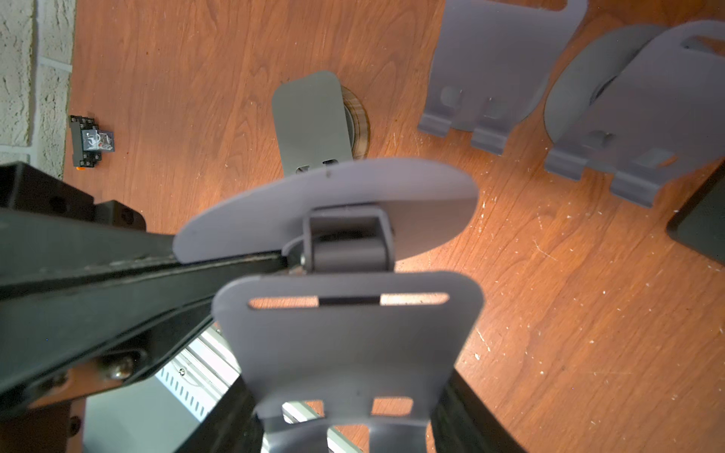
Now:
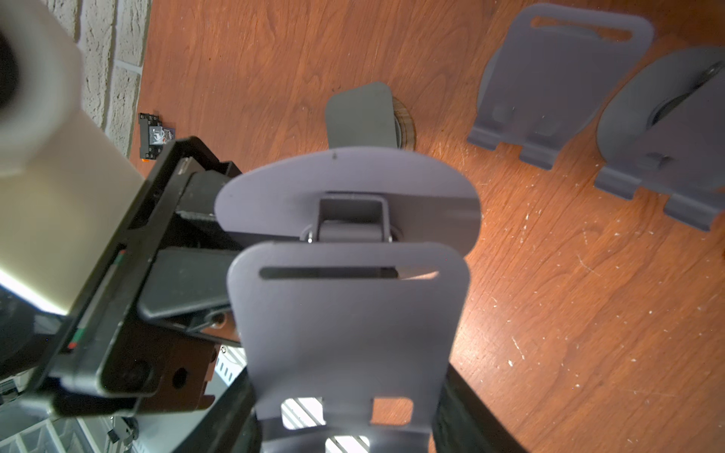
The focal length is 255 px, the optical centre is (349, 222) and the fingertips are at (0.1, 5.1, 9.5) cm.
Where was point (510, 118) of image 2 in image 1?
[459, 102]
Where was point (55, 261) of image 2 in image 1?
out of view
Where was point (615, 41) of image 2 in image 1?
[550, 11]
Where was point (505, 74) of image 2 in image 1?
[448, 53]
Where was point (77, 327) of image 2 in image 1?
out of view
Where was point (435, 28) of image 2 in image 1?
[381, 14]
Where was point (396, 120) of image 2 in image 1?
[347, 112]
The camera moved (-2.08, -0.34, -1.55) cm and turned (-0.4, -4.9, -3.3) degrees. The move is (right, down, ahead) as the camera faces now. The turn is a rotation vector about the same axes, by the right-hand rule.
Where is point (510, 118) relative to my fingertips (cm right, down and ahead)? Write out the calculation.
In image 1: (459, 102)
Lens distortion: small, but non-square pixels can throw off triangulation
Depth ≈ 17.5 cm
Right of the camera ≈ 11.1 cm
Down from the camera ≈ -6.7 cm
From the fingertips = (right, down, depth) - fingertips = (11.1, -6.7, 17.5) - (0.1, 5.1, 9.5) = (11.0, -11.8, 8.0) cm
Between the fingers? no
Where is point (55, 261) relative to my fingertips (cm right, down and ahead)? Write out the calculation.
In image 1: out of view, so can't triangulate
Depth ≈ 7.6 cm
Right of the camera = (x - centre x) · depth / focal length = (55 - 349) · 7.6 / 255 = -8.8 cm
Down from the camera = (y - centre y) · depth / focal length = (261 - 222) · 7.6 / 255 = 1.2 cm
From the fingertips = (right, down, depth) - fingertips = (-8.8, 1.2, 7.6) - (0.1, 5.1, 9.5) = (-8.9, -3.9, -1.9) cm
Between the fingers? no
